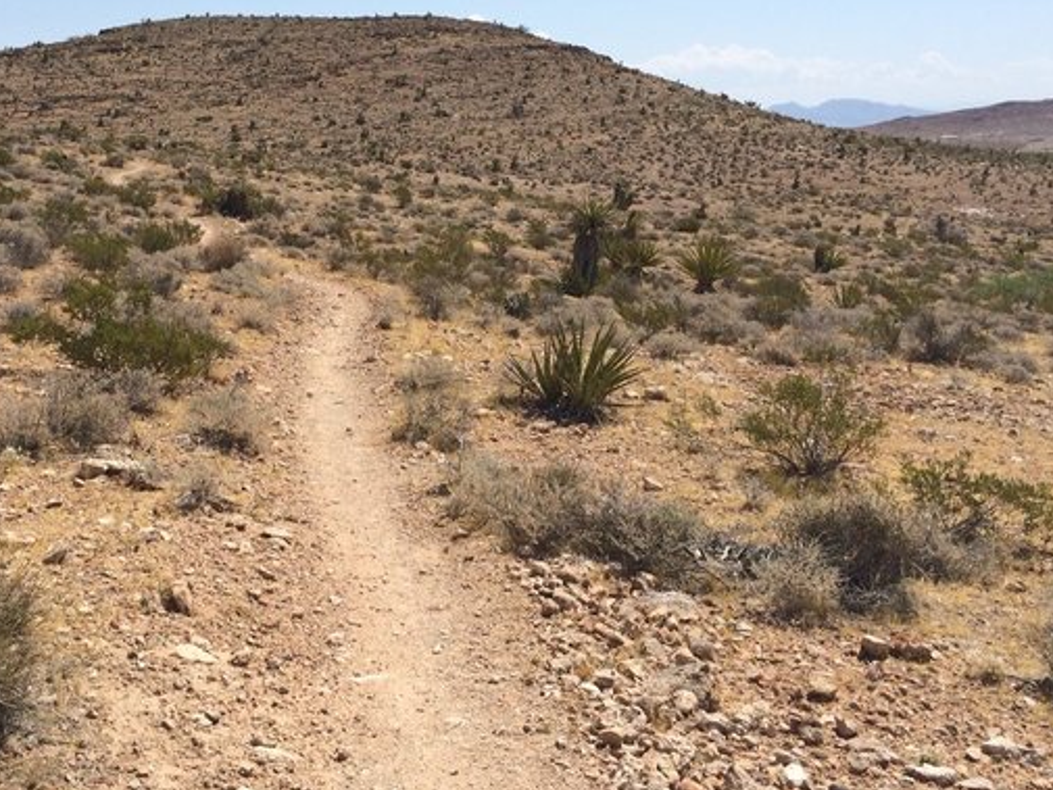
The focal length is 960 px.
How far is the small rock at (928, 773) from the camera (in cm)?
455.9
